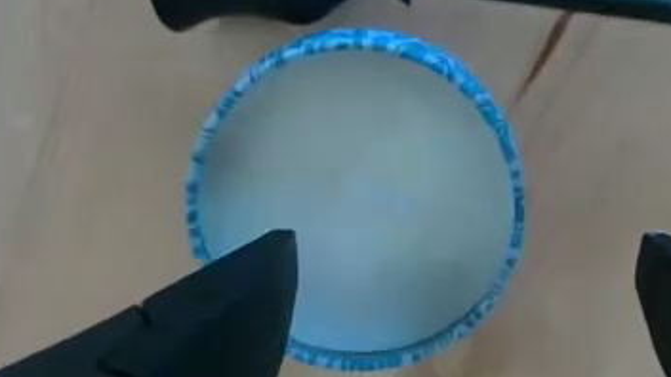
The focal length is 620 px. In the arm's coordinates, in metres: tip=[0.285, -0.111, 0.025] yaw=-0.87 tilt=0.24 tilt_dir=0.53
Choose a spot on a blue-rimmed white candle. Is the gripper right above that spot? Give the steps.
Blue-rimmed white candle: pixel (355, 174)
Where the gripper would land: (463, 254)
Gap right in the image: about -0.020 m
Gap up in the image: about 0.015 m
Image right, in the arm's axes = (cos(yaw), sin(yaw)) = (cos(-0.87), sin(-0.87)) = (0.645, -0.764)
Image up, in the arm's axes = (-sin(yaw), cos(yaw)) = (0.764, 0.645)
Move = gap right * image right + gap up * image up = -0.020 * (0.645, -0.764) + 0.015 * (0.764, 0.645) = (-0.001, 0.025) m
Target = tip + move = (0.285, -0.111) + (-0.001, 0.025) = (0.284, -0.086) m
Distance to move = sqrt((-0.001)^2 + 0.025^2) = 0.025 m
Lined up (within 0.02 m)? 0.025 >= 0.02, so no
